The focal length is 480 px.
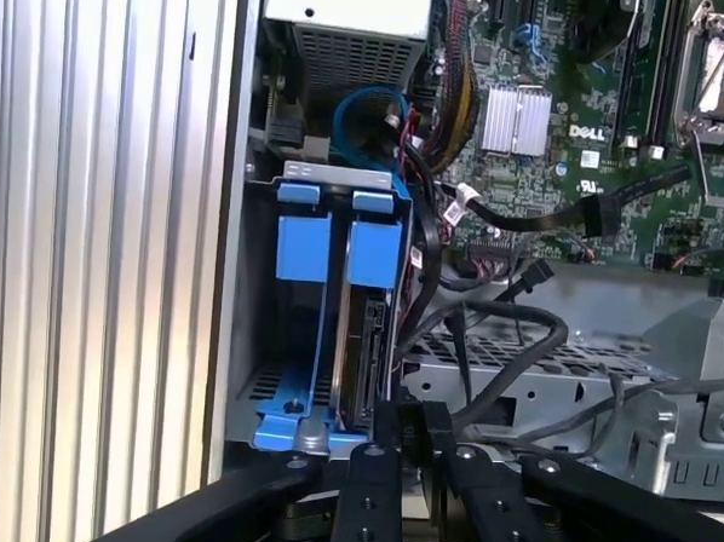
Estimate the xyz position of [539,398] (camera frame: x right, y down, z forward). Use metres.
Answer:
(0.101, 0.073, 0.269)

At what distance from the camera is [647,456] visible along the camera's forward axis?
219 mm

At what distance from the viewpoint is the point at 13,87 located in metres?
0.328

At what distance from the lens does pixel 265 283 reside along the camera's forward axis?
27.6cm

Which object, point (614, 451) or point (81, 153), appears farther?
point (81, 153)

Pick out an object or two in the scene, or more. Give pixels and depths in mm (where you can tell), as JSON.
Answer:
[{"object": "disk", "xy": [361, 352], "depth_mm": 208}, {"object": "loose wires", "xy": [457, 345]}]

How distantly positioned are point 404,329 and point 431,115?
147 mm

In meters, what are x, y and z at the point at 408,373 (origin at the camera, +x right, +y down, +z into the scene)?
(0.026, 0.057, 0.264)

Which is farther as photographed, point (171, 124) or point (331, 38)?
point (171, 124)

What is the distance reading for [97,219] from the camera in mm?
339

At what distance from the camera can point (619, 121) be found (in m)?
0.329

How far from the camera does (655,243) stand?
34.7 centimetres

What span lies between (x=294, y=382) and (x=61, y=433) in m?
0.205

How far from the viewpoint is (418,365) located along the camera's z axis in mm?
265

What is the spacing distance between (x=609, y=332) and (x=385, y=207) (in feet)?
0.854

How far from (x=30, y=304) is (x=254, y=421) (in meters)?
0.225

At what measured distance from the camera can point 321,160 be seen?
0.811 ft

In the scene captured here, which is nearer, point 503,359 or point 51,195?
point 503,359
